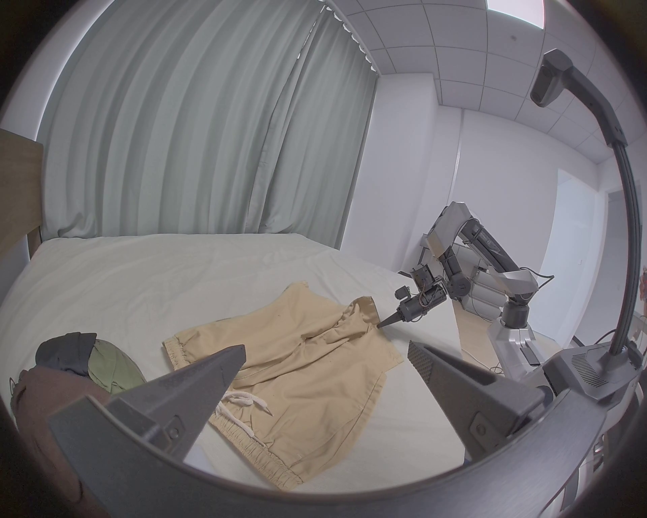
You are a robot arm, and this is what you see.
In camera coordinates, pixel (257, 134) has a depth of 1063 mm.
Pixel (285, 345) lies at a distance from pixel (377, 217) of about 2137 mm.
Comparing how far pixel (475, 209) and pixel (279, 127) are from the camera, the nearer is pixel (279, 127).
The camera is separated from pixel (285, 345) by 293 mm.
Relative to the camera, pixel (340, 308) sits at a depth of 537 mm.
